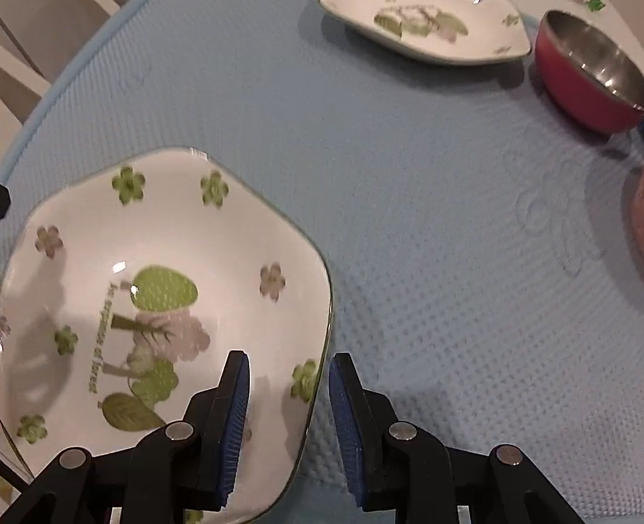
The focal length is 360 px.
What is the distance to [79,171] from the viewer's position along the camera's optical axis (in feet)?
0.708

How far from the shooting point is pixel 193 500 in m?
0.060

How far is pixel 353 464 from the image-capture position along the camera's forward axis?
77 mm

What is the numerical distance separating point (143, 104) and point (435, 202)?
0.226 metres

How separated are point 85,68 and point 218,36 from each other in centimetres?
14.4

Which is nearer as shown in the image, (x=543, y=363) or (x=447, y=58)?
(x=543, y=363)

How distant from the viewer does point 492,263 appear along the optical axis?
0.635ft

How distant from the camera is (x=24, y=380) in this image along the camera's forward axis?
0.450 feet

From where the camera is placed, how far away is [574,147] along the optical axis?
22.5 cm

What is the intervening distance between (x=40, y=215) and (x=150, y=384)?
0.116m

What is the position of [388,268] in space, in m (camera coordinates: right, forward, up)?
(0.036, 0.192, -0.004)

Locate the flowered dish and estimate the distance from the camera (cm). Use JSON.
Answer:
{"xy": [163, 303], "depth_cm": 16.9}

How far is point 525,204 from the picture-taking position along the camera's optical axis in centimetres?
20.7

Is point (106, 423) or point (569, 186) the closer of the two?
point (106, 423)

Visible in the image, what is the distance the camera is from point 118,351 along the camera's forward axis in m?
0.162

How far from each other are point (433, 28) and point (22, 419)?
411 millimetres

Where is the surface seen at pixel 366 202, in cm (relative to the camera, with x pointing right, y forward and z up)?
(2.6, 20.5, 3.4)

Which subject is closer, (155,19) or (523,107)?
(523,107)
